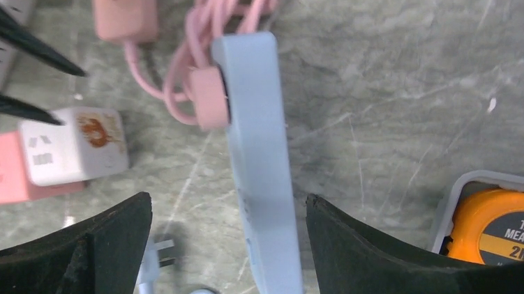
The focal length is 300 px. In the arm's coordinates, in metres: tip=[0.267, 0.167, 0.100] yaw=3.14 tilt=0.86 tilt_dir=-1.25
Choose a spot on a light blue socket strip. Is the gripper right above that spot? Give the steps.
Light blue socket strip: pixel (243, 53)
Where the gripper would land: (244, 191)
Offset right in the picture ≈ 0.007 m
Offset up in the picture ≈ 0.071 m
Picture right, in the arm's axes = (cos(yaw), sin(yaw)) = (cos(3.14), sin(3.14)) = (-1.000, 0.002)
Picture up, in the arm's axes = (-sin(yaw), cos(yaw)) = (-0.002, -1.000)
Move = offset right × picture right + offset up × picture up = 0.007 × (-1.000, 0.002) + 0.071 × (-0.002, -1.000) = (-0.007, -0.071) m
Target = tip + move = (0.267, 0.167) + (-0.007, -0.071) = (0.260, 0.096) m
Distance to move = √((-0.007)² + (-0.071)²) = 0.071 m
Lined up (within 0.02 m)? 0.071 ≥ 0.02, so no
